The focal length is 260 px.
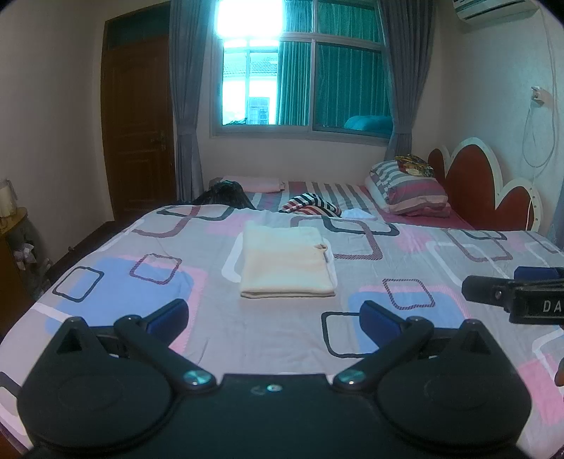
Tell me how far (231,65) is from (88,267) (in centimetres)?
224.4

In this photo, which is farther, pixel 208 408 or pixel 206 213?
pixel 206 213

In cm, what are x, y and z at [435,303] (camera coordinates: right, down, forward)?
(34.8, 13.4, 47.5)

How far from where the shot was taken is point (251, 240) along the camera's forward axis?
2.032 feet

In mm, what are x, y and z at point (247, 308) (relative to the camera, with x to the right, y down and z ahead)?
(-48, 122, 461)

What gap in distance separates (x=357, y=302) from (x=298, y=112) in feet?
7.013

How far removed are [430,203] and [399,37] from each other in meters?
1.523

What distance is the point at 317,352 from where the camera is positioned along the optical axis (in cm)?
37.3

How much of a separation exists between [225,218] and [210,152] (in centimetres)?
163.9

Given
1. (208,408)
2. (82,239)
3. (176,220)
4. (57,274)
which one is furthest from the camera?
(82,239)

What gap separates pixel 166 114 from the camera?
2.042 metres

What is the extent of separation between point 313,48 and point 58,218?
2.731 m

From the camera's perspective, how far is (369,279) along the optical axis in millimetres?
556

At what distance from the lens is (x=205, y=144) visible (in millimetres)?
2202

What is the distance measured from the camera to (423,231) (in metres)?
0.798

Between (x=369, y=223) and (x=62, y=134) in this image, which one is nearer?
(x=369, y=223)

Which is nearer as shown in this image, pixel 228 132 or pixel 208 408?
pixel 208 408

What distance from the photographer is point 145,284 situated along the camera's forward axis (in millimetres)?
483

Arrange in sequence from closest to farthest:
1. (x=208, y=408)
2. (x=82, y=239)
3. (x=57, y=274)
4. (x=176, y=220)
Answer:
(x=208, y=408)
(x=176, y=220)
(x=57, y=274)
(x=82, y=239)

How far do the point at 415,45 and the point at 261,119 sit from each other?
165.1 centimetres

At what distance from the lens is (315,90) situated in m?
2.030

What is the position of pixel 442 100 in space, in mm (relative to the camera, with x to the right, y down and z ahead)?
(1575, -1310, 1806)

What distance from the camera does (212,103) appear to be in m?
2.055
